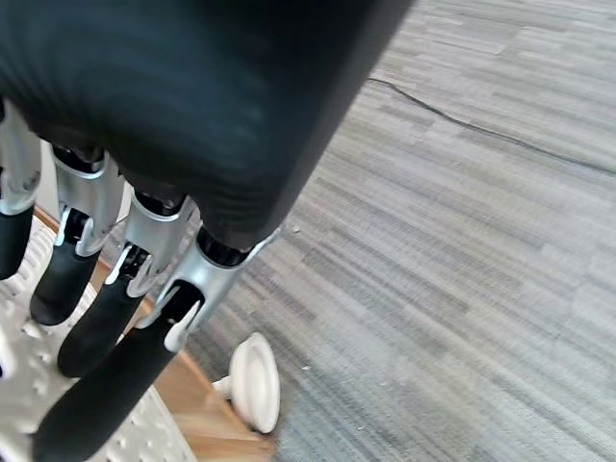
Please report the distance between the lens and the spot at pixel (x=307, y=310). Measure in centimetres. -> That's 63.6 centimetres.
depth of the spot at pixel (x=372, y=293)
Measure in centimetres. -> Its depth is about 63.0 centimetres.
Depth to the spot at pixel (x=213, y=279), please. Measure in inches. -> It's about 3.2 inches away.
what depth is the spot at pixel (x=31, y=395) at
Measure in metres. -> Maybe 0.092 metres.
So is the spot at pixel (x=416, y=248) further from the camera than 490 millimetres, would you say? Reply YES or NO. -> YES
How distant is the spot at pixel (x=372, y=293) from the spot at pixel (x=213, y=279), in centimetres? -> Roughly 58.6 centimetres in a straight line.
